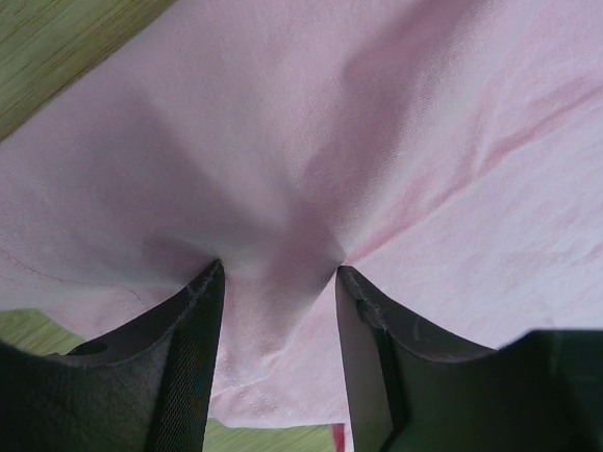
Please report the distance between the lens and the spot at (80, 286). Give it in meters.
About 0.135 meters
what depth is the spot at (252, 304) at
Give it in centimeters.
About 16.5 centimeters
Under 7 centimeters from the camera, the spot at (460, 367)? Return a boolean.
True
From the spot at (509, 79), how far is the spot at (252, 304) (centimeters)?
About 12.6 centimeters
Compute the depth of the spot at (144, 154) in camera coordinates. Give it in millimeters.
About 118 millimeters
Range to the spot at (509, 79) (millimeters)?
About 142 millimeters
